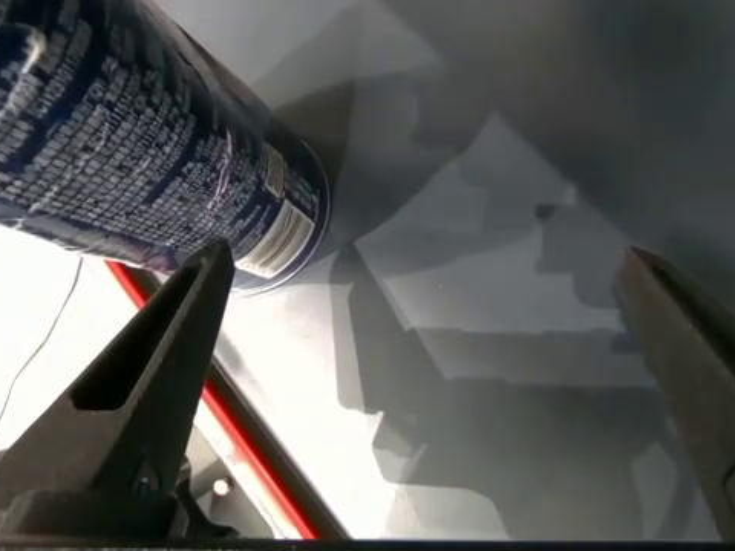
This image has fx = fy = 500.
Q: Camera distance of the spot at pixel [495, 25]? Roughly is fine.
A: 21 cm.
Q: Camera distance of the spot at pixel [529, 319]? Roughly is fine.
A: 19 cm.
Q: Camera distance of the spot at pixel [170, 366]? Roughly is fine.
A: 9 cm.
